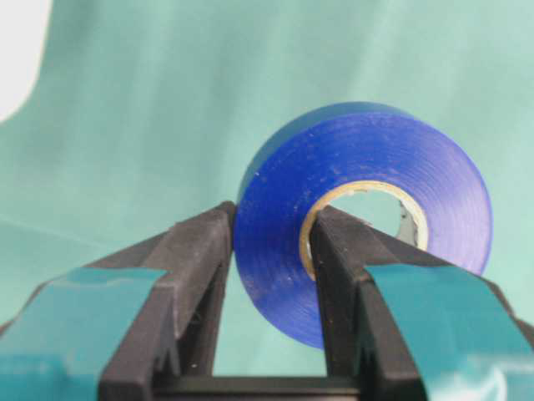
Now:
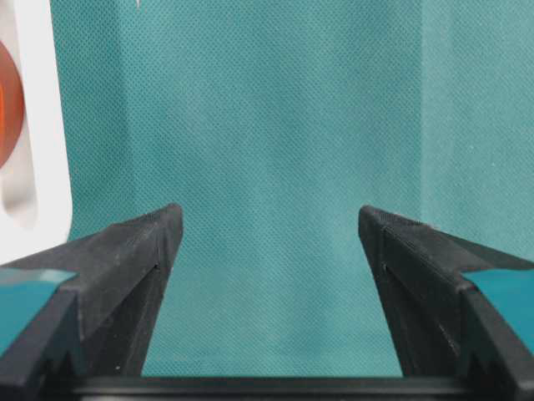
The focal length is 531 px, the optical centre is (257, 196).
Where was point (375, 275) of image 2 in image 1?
on the gripper
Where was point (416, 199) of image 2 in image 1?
hidden
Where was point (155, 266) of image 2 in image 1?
on the gripper
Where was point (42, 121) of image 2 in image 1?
out of view
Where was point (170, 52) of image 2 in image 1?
out of view
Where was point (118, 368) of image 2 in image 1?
on the gripper
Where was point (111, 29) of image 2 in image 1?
out of view
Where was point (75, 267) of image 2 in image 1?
on the gripper
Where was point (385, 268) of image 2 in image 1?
on the gripper
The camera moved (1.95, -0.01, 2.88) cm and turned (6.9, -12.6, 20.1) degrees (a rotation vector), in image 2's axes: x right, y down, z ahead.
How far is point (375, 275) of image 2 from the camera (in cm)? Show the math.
Same point in image 1: it moves with the camera, so can't triangulate
Estimated depth: about 14.9 cm
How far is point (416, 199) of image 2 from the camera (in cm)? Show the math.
Same point in image 1: hidden, so can't triangulate
Estimated depth: about 21.5 cm
